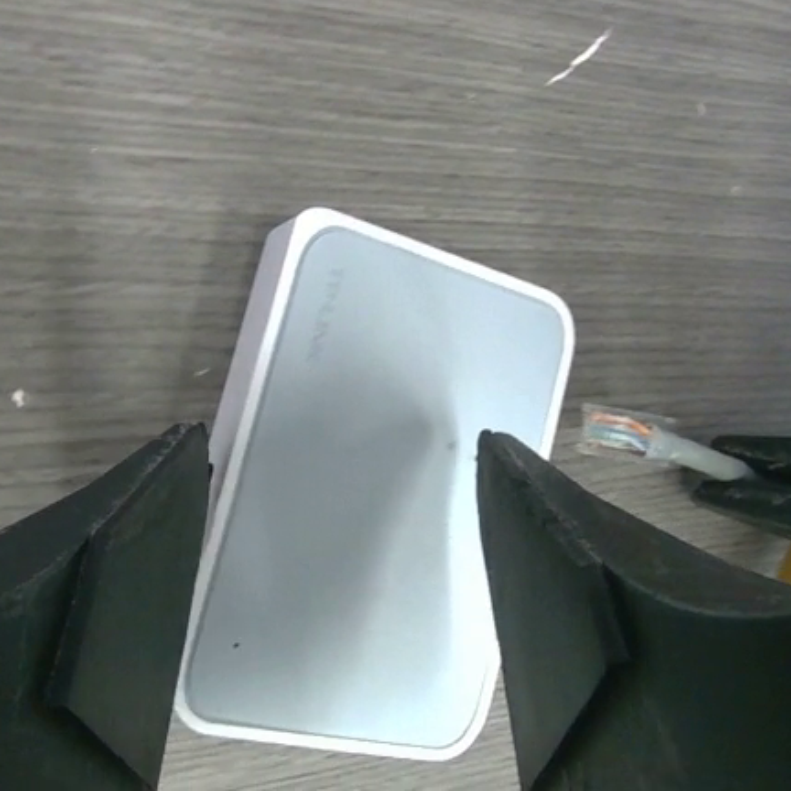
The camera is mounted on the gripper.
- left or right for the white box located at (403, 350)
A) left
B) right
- B)
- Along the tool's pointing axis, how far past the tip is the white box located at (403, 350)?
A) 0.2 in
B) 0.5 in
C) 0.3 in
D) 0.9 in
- D)
